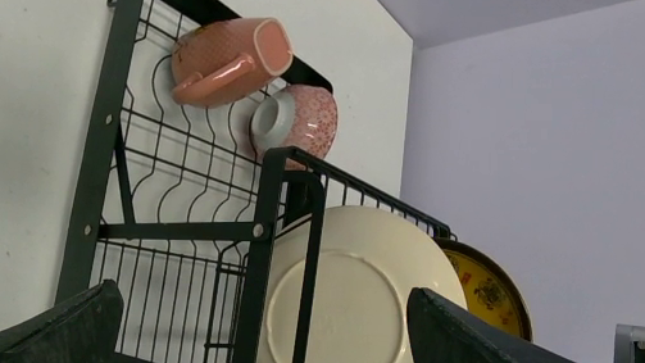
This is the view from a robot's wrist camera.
Estimate the width of the mug: is it below 100mm? (Y/N)
Answer: Y
To place the rack at (118, 232) at the mug, which direction across the image would it travel, left or right?
Answer: right
Picture-wise, is the rack at (118, 232) up or down from the mug?
Answer: down
